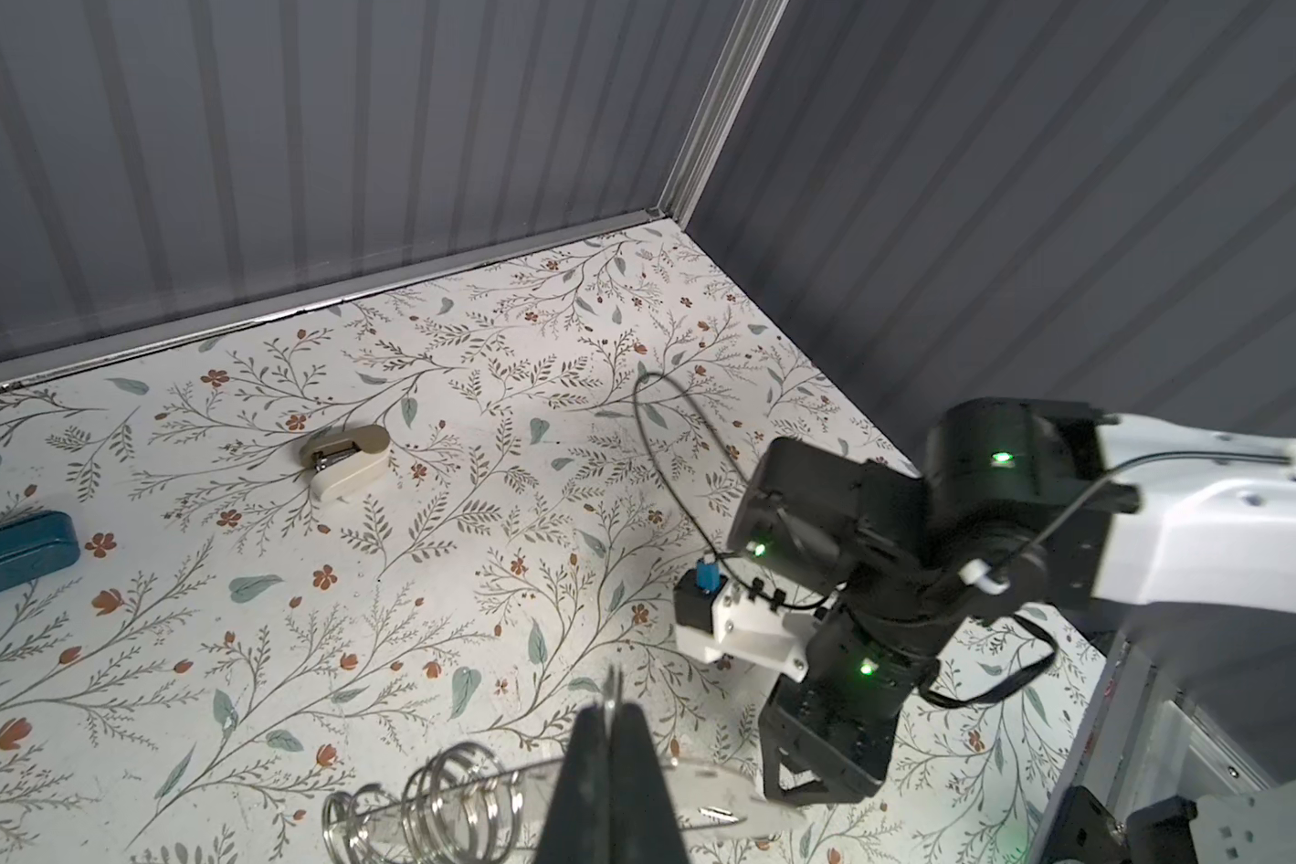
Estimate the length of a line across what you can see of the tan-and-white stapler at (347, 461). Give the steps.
True size: about 6.0 cm
Edge pixels: (309, 470), (388, 453)
Size in the image = sqrt((388 - 309)^2 + (470 - 453)^2) = 81 px
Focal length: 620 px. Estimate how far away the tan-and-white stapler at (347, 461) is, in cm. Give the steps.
Depth = focal length * true size / size in the image = 620 * 6.0 / 81 = 45.9 cm
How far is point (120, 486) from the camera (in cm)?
43.9
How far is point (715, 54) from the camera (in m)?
0.769
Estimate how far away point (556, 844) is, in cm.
6.8
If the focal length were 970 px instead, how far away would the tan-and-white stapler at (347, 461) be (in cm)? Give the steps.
Depth = focal length * true size / size in the image = 970 * 6.0 / 81 = 71.9 cm
